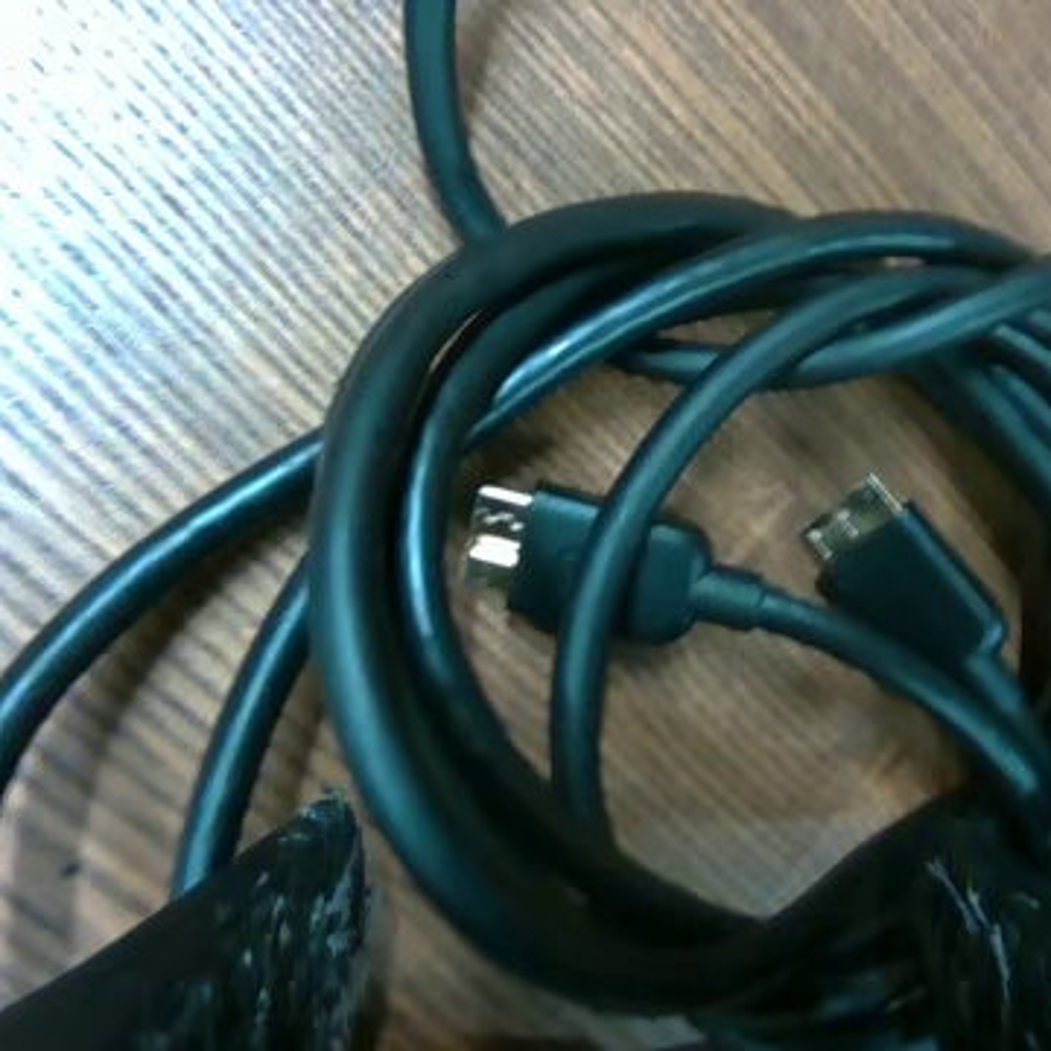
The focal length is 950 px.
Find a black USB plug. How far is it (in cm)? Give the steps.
Position in the image: (900, 582)
Endpoints: (832, 508), (962, 658)
Size in pixels = √((962 − 832)² + (658 − 508)²) = 198 px
Actual size ≈ 2.6 cm
Distance from the camera = focal length × actual size ÷ size in pixels = 950 × 2.6 ÷ 198 = 12.5 cm
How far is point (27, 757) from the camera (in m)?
0.095
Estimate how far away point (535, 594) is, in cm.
10.8
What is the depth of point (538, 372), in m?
0.100
